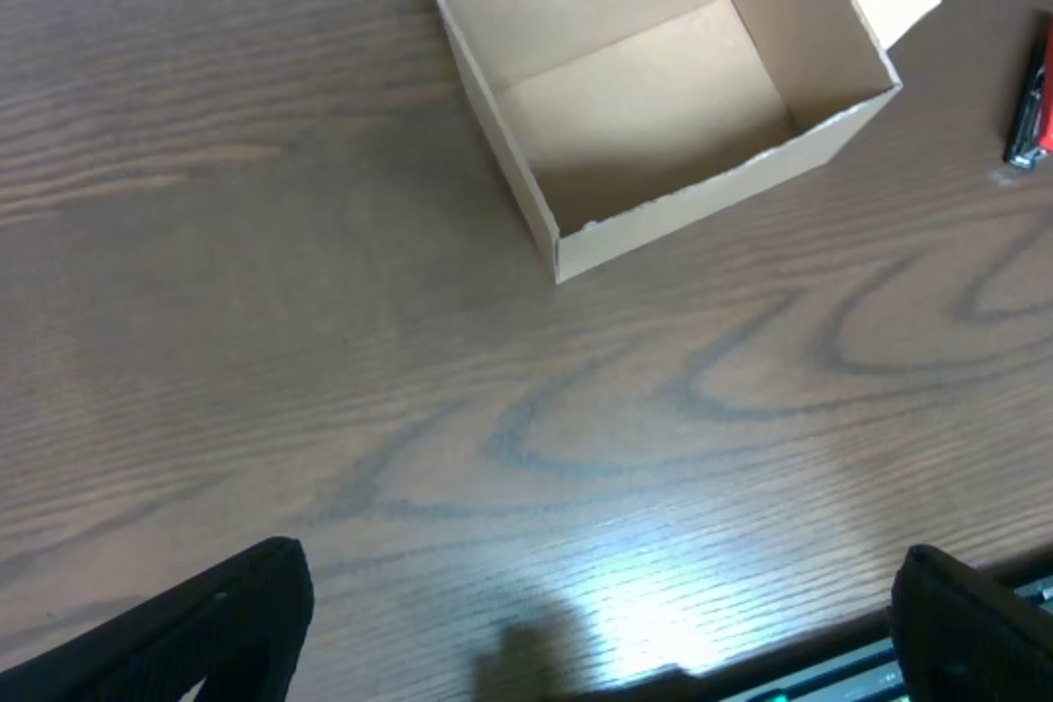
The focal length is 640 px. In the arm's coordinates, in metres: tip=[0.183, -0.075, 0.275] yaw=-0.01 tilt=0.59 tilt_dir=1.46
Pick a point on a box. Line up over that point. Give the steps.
Box: pixel (660, 106)
Where the gripper would land: (562, 471)
Offset right in the image ≈ 0.058 m
Offset up in the image ≈ 0.233 m
Image right, in the arm's axes = (cos(yaw), sin(yaw)) = (cos(-0.01), sin(-0.01)) = (1.000, -0.010)
Image up, in the arm's axes = (-sin(yaw), cos(yaw)) = (0.010, 1.000)
Move = offset right · image right + offset up · image up = 0.058 · (1.000, -0.010) + 0.233 · (0.010, 1.000) = (0.060, 0.232) m
Goal = tip + move = (0.183, -0.075) + (0.060, 0.232) = (0.243, 0.157) m
Length of the move = √(0.060² + 0.232²) = 0.240 m
Lined up to begin with (within 0.02 m)? 0.240 ≥ 0.02, so no
